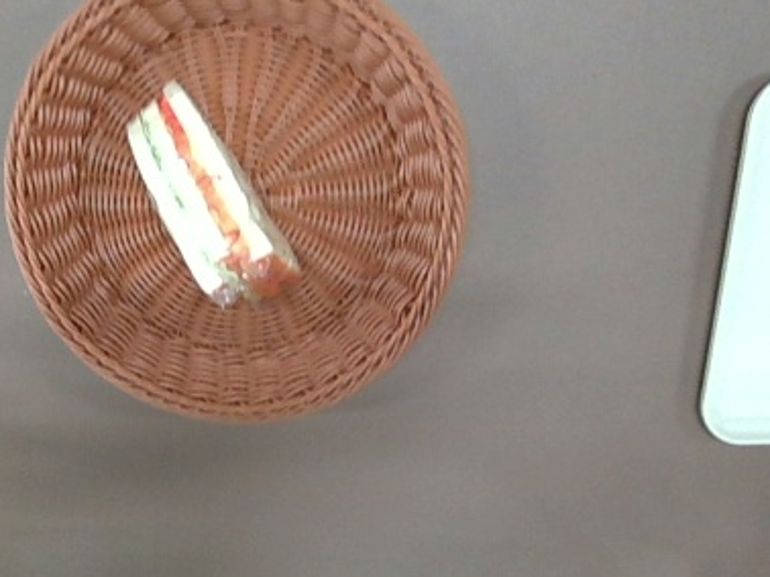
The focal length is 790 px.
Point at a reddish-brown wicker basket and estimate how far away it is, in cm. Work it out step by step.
Position in the image: (306, 76)
Edge pixels: (7, 183), (467, 183)
Apparent span = 467 - 7 = 460 px
Physical span ≈ 28.7 cm
Depth = focal length * physical span / apparent span = 790 * 28.7 / 460 = 49.3 cm
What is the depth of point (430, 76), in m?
0.466
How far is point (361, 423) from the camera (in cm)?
60.3
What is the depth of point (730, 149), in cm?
53.4
